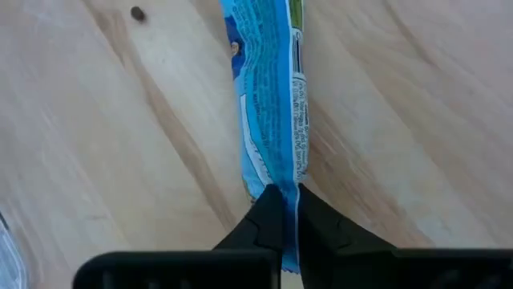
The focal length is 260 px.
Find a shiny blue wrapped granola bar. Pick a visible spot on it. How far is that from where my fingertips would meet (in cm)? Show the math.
Where the fingertips would meet: at (282, 192), depth ≈ 11.0 cm
Shiny blue wrapped granola bar: at (272, 105), depth ≈ 9.5 cm
Forward = object depth − fingertip depth = 9.5 − 11.0 = -1.5 cm
Right of the fingertips ≈ -0.5 cm
Down from the fingertips ≈ -3.4 cm
Distance = √(forward² + right² + down²) = √((-1.5)² + (-0.5)² + (-3.4)²) = 3.7 cm
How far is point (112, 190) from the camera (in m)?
0.128
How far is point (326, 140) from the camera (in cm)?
11.6
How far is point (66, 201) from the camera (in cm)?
13.1
